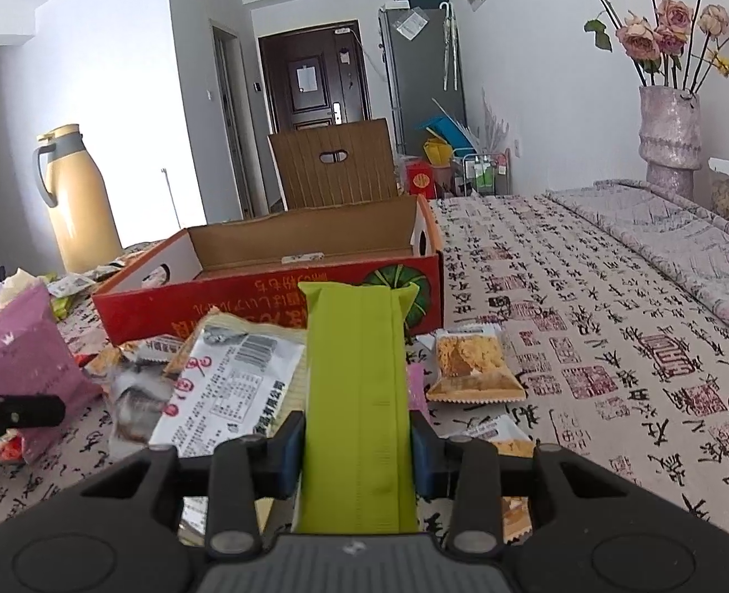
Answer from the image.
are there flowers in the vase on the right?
yes, there are pink flowers in the vase.

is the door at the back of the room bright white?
no, the door at the back is dark brown.

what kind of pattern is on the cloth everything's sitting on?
black calligraphy-style characters and reddish stamps

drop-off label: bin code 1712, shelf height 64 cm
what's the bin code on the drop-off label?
1712

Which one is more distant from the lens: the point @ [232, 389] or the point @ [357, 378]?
the point @ [232, 389]

